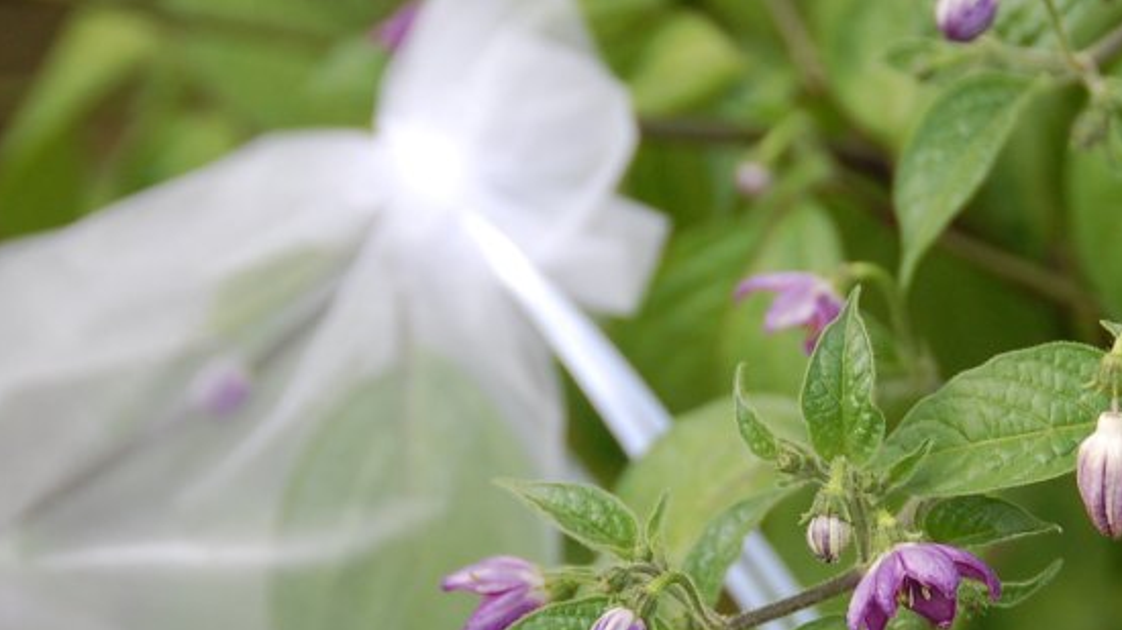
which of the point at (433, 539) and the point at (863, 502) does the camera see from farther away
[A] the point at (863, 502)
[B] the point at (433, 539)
[B]
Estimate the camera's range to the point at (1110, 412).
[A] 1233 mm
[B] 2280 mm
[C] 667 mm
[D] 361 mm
[D]
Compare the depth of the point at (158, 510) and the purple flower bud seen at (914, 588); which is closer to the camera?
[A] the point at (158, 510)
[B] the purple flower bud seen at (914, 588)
[B]
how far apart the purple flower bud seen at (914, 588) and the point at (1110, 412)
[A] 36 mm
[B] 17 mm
[A]
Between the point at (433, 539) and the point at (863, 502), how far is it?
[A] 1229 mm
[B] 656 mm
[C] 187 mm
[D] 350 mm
[C]
